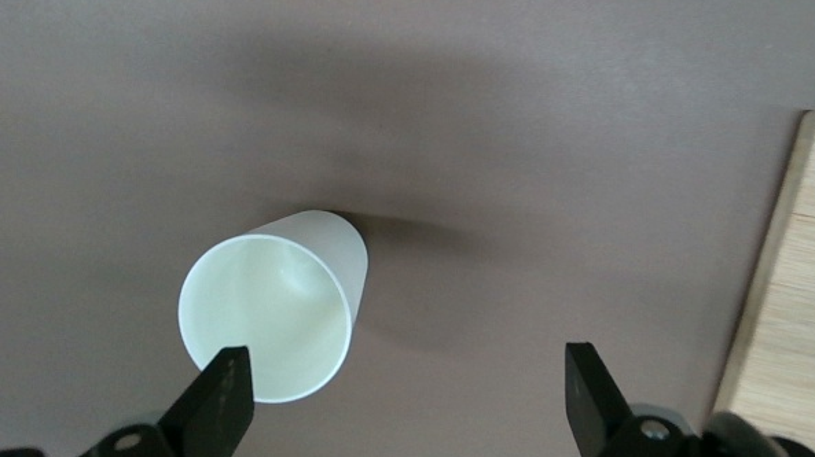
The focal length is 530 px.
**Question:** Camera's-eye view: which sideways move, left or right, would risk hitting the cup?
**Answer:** left

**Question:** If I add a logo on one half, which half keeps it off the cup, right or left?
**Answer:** right

